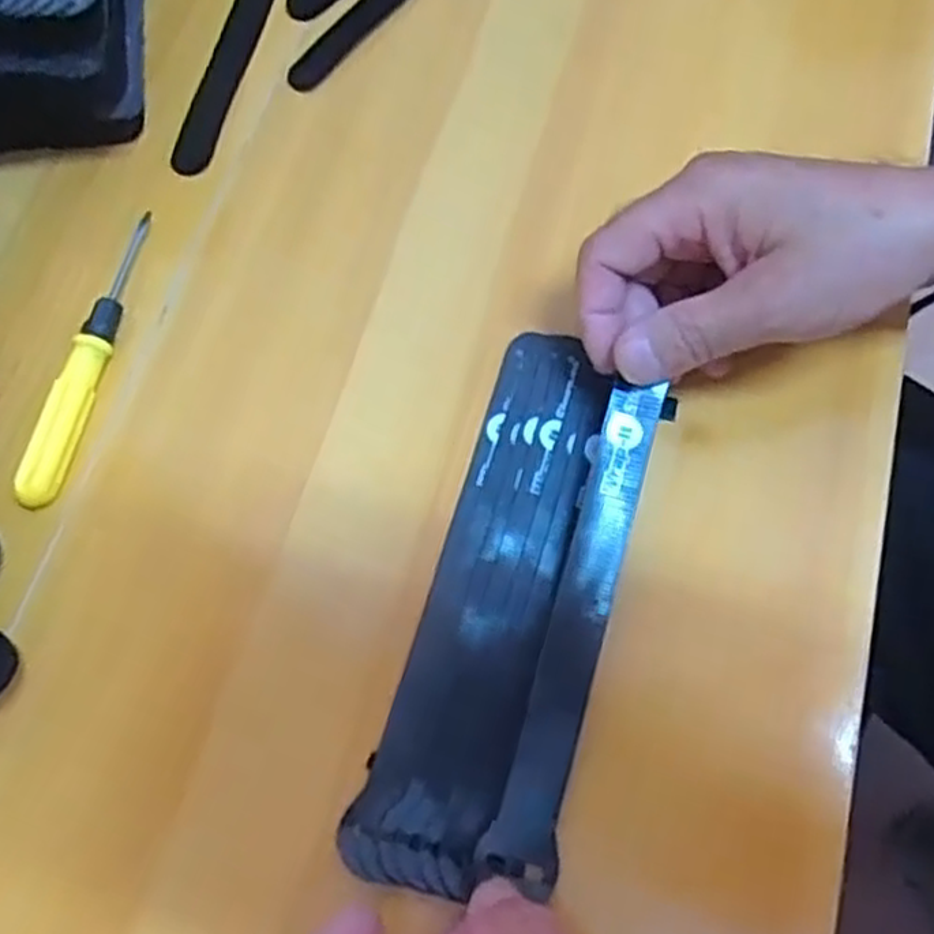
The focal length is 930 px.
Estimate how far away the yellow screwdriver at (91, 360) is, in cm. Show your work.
Opposite edges: (145, 213), (27, 511)
Physical size across the line of sight ≈ 13.0 cm
Size in the image = sqrt((145 - 27)^2 + (511 - 213)^2) = 321 px
Depth = focal length * physical size / size in the image = 930 * 13.0 / 321 = 37.7 cm
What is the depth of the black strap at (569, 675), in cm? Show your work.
Opposite edges: (628, 386), (513, 883)
Physical size across the line of sight ≈ 18.1 cm
Size in the image = sqrt((628 - 513)^2 + (883 - 386)^2) = 510 px
Depth = focal length * physical size / size in the image = 930 * 18.1 / 510 = 33.0 cm
